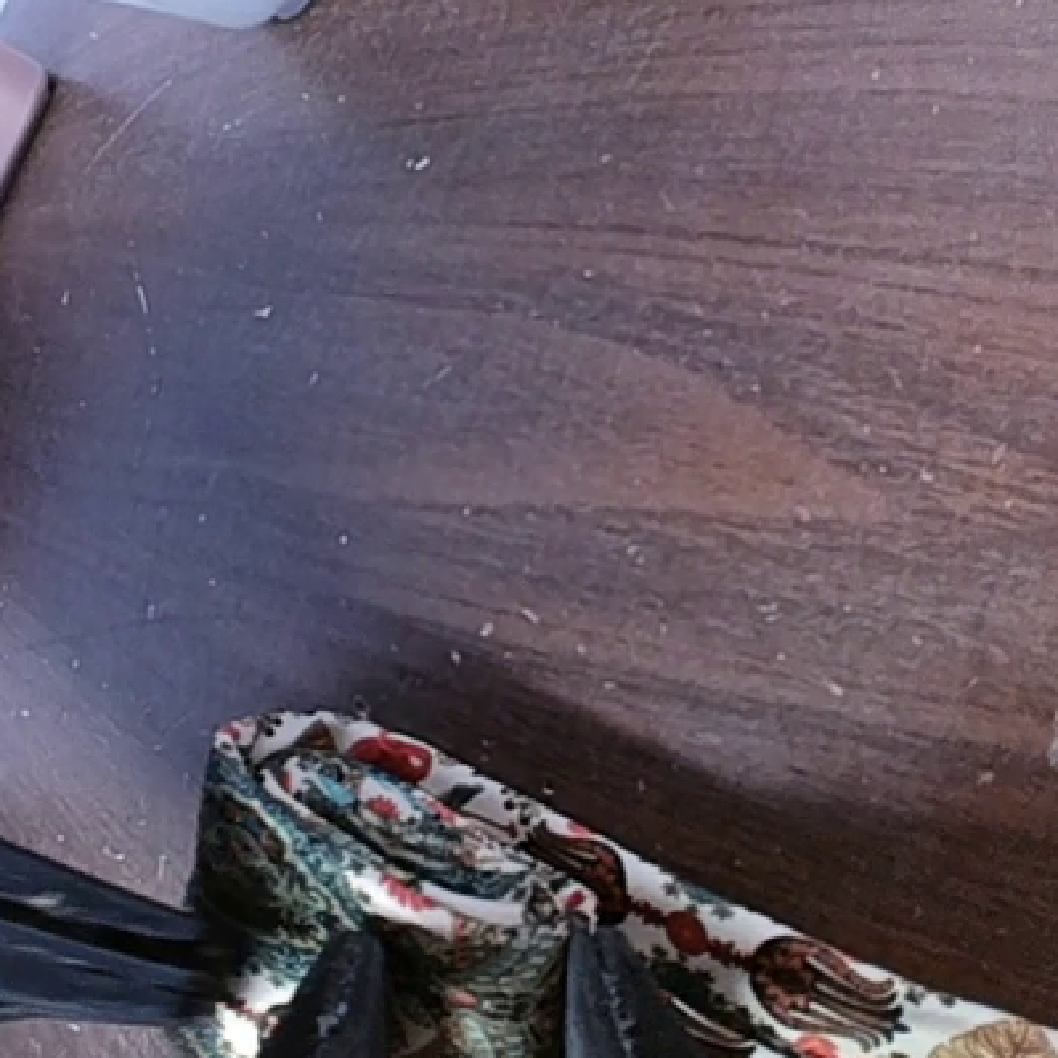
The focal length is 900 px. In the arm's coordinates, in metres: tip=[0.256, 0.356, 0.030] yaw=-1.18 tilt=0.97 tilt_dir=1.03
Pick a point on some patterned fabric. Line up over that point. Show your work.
Patterned fabric: at (338, 823)
Where the gripper would land: (474, 972)
Offset right in the image ≈ -0.013 m
Offset up in the image ≈ 0.017 m
Image right, in the arm's axes = (cos(yaw), sin(yaw)) = (cos(-1.18), sin(-1.18)) = (0.381, -0.925)
Image up, in the arm's axes = (-sin(yaw), cos(yaw)) = (0.925, 0.381)
Move = offset right × image right + offset up × image up = -0.013 × (0.381, -0.925) + 0.017 × (0.925, 0.381) = (0.011, 0.019) m
New position = tip + move = (0.256, 0.356) + (0.011, 0.019) = (0.267, 0.375) m
Distance to move = √(0.011² + 0.019²) = 0.022 m
Lined up before moving (within 0.02 m)? 0.022 ≥ 0.02, so no
